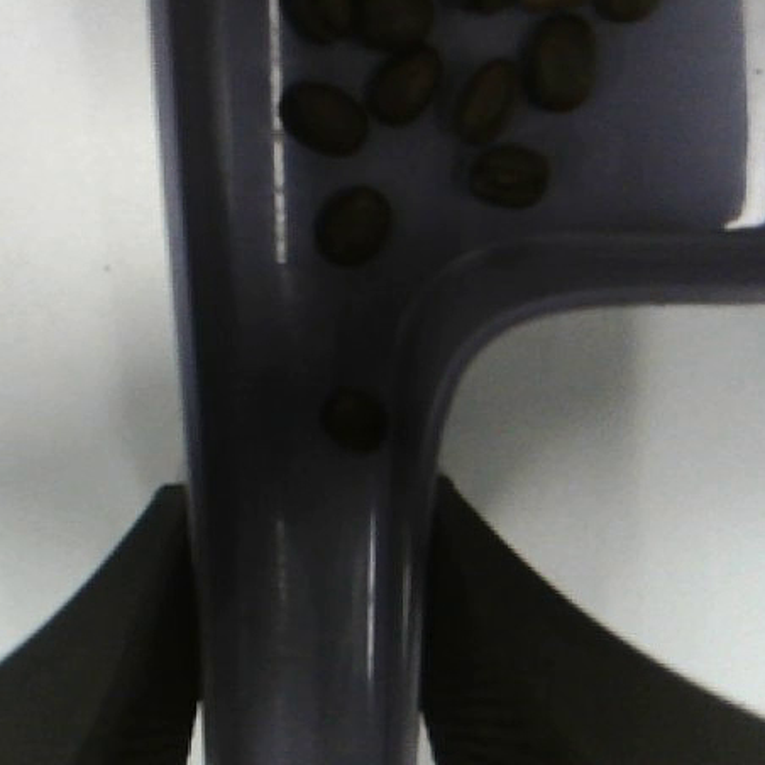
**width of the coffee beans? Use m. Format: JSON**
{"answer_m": 0.012}

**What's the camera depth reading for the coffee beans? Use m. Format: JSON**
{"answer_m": 0.116}

